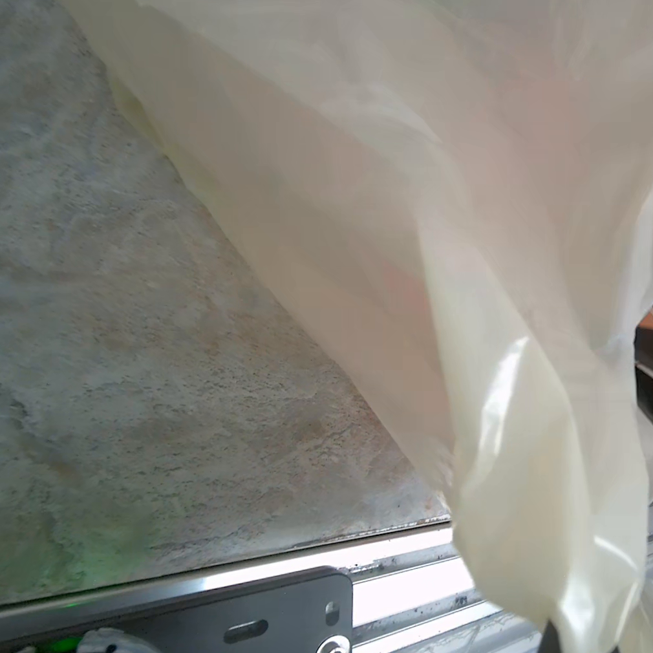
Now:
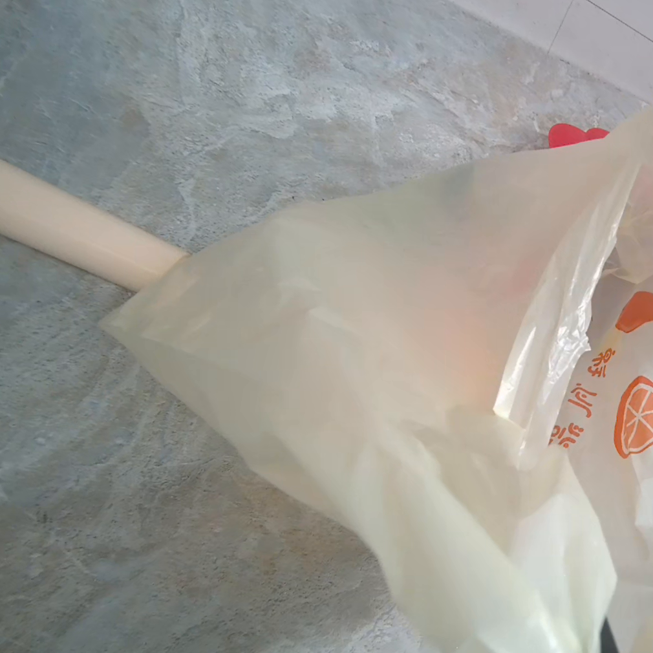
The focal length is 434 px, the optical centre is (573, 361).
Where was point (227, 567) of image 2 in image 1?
[161, 330]
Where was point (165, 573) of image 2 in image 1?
[79, 312]
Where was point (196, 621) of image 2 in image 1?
[115, 379]
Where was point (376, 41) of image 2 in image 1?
out of view
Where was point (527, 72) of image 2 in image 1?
out of view
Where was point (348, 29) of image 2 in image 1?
out of view
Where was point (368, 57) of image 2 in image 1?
out of view
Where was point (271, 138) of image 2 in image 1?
out of view
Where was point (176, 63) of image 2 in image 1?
out of view
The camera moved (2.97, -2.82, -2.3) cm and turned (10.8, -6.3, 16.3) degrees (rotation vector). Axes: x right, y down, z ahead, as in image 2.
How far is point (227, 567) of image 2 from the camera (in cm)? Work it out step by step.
In image 1: (161, 330)
Lens distortion: small, but non-square pixels can throw off triangulation
Depth ≈ 22.6 cm
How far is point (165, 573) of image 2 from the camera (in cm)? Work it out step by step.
In image 1: (79, 312)
Lens distortion: small, but non-square pixels can throw off triangulation
Depth ≈ 21.2 cm
